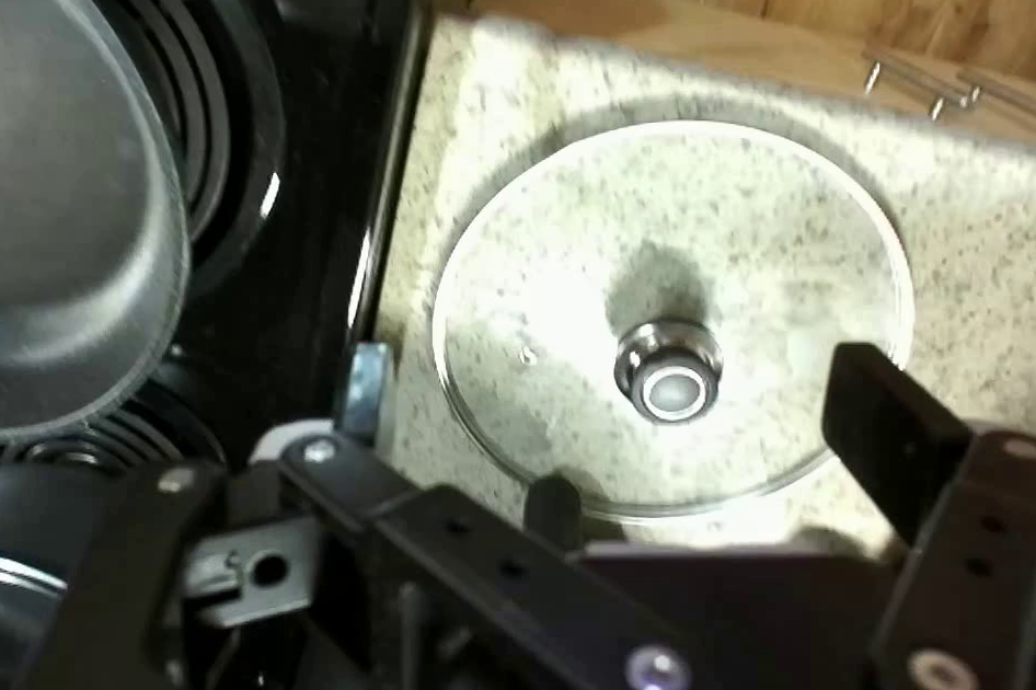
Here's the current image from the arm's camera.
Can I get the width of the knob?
Maybe 54 millimeters.
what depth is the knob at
About 424 millimeters.
